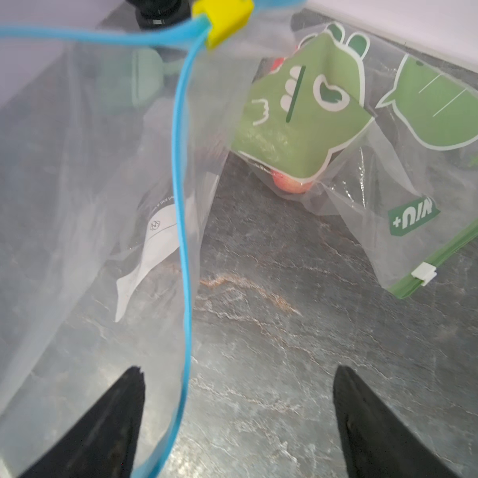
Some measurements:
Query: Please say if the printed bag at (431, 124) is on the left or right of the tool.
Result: right
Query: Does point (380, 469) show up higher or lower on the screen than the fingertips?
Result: lower
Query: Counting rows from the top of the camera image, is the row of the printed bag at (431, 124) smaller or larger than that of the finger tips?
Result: smaller
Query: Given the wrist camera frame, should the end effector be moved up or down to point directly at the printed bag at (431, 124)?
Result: up
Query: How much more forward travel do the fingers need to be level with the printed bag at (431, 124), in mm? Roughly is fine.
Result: 213 millimetres
